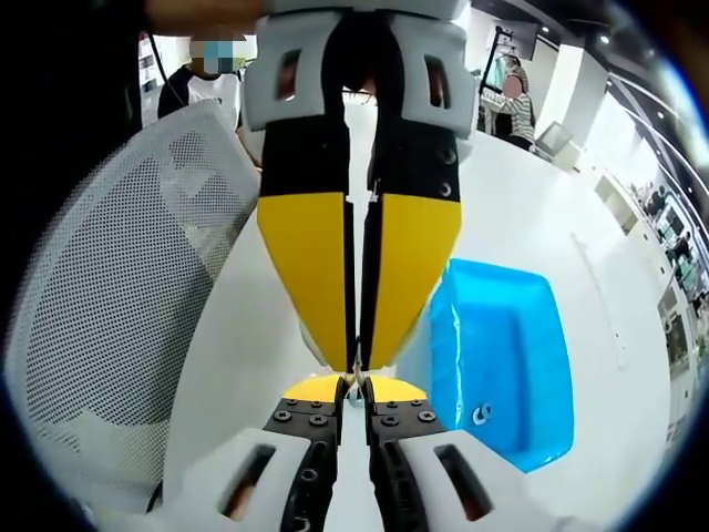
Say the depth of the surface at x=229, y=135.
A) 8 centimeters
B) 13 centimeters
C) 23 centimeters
C)
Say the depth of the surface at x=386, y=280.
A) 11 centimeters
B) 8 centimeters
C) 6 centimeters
C)
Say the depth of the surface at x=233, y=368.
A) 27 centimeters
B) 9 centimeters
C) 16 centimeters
C)
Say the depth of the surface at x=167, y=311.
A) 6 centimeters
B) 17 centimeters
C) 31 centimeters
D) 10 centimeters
B)
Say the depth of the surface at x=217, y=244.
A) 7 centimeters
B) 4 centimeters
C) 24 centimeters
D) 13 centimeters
C)
